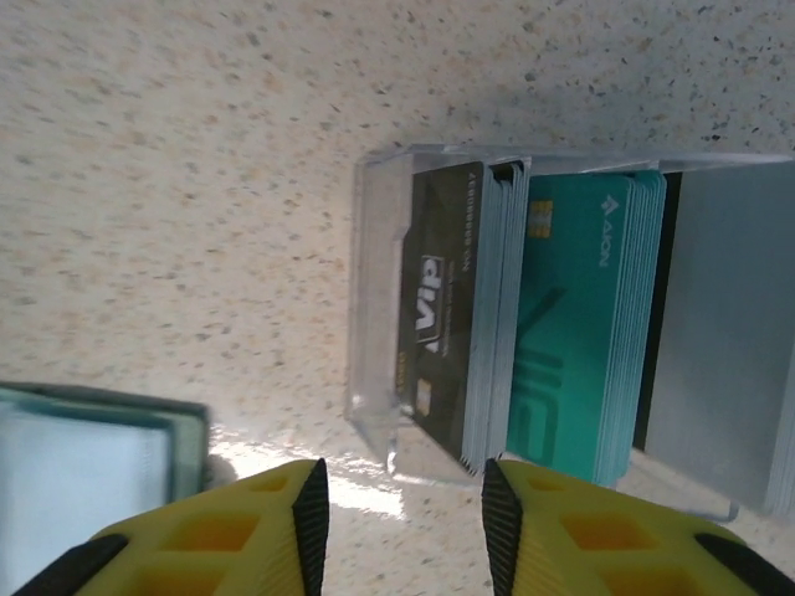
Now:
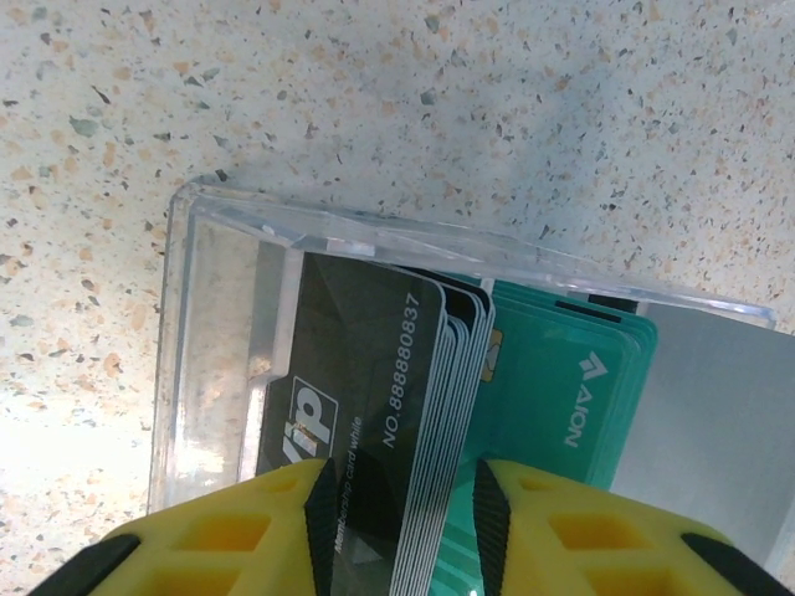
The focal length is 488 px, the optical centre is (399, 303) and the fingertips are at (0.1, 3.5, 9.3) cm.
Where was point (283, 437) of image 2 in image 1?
[417, 299]
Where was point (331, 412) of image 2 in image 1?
[440, 267]
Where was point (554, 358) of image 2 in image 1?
[586, 207]
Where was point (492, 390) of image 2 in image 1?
[550, 243]
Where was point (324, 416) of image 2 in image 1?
[437, 271]
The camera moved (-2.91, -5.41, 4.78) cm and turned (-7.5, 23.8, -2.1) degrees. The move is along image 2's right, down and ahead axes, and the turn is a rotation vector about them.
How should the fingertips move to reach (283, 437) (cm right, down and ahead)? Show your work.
Same point in image 1: (417, 299)
Lens distortion: small
Without the rotation = (417, 299) rotated by (7.5, -23.8, 2.1) degrees = (205, 228)
Shift in y = 228 − 437 = -209 px
Pixels from centre = 228 − 303 = -75 px
Depth = (focal length × move down − pixels from centre × move ahead) ÷ shift = (488 × (-5.41) − (-75) × 4.78) ÷ (-209) = (-2640.08 − (-358.5)) ÷ (-209) = -2281.58 ÷ (-209) = 10.9 cm
Right of the camera = (x − centre x) × depth ÷ focal length = (283 − 399) × 10.9 ÷ 488 = -2.6 cm
Down from the camera = (y − centre y) × depth ÷ focal length = (437 − 303) × 10.9 ÷ 488 = 3.0 cm
From the fingertips = (right, down, depth) − fingertips = (-2.6, 3.0, 10.9) − (0.1, 3.5, 9.3) = (-2.7, -0.5, 1.6) cm
Between the fingers? no
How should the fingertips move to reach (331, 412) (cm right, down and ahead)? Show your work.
Same point in image 1: (440, 267)
Lens distortion: small
Without the rotation = (440, 267) rotated by (7.5, -23.8, 2.1) degrees = (232, 195)
Shift in y = 195 − 412 = -217 px
Pixels from centre = 195 − 303 = -108 px
Depth = (focal length × move down − pixels from centre × move ahead) ÷ shift = (488 × (-5.41) − (-108) × 4.78) ÷ (-217) = (-2640.08 − (-516.24)) ÷ (-217) = -2123.84 ÷ (-217) = 9.8 cm
Right of the camera = (x − centre x) × depth ÷ focal length = (331 − 399) × 9.8 ÷ 488 = -1.4 cm
Down from the camera = (y − centre y) × depth ÷ focal length = (412 − 303) × 9.8 ÷ 488 = 2.2 cm
From the fingertips = (right, down, depth) − fingertips = (-1.4, 2.2, 9.8) − (0.1, 3.5, 9.3) = (-1.5, -1.3, 0.5) cm
Between the fingers? maybe
